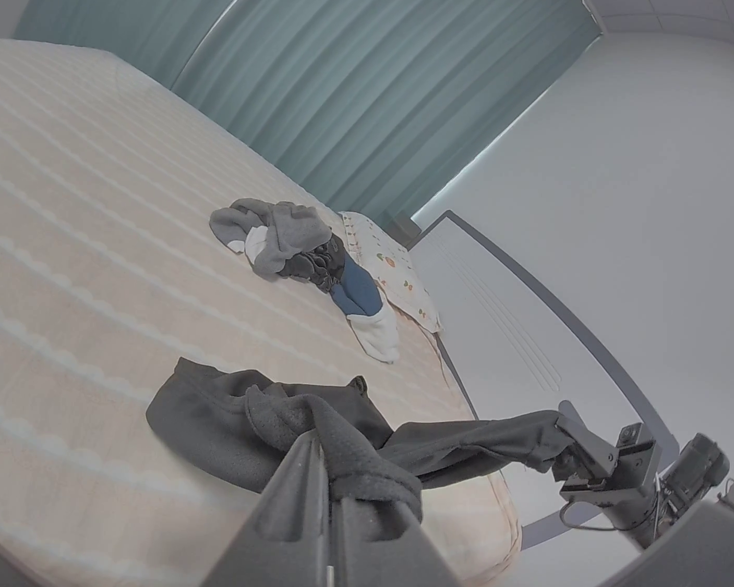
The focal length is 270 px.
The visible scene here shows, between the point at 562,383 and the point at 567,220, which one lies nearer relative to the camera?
the point at 562,383

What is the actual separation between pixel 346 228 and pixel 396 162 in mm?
708

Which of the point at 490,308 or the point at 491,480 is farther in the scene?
the point at 490,308

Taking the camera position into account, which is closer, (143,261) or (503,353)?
(143,261)

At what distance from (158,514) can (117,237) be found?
13.16 inches

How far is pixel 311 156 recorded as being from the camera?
1.499 metres

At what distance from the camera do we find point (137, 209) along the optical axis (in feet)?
1.071

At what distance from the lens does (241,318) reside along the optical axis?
14.60 inches

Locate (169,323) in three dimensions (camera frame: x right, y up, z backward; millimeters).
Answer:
(-231, -36, -265)

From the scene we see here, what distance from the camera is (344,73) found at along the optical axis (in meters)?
1.262

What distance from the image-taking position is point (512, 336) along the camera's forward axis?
0.863m

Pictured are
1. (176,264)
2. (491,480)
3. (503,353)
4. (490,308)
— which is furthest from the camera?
(490,308)

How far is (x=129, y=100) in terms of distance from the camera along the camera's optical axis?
0.523 meters

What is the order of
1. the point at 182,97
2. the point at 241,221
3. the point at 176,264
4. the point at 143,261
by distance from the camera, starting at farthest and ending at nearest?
the point at 182,97 → the point at 241,221 → the point at 176,264 → the point at 143,261

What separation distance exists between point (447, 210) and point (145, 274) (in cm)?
155.0

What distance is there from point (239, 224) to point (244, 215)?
2.7cm

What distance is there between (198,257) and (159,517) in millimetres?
360

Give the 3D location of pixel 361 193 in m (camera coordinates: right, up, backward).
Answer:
(-0.028, 0.649, -1.705)

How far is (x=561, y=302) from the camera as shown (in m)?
0.798

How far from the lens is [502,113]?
4.976 ft

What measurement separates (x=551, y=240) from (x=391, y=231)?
100.4 cm

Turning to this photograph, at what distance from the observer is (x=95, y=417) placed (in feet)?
0.468

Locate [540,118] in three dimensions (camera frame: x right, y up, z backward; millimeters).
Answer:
(1098, 1061, -1363)
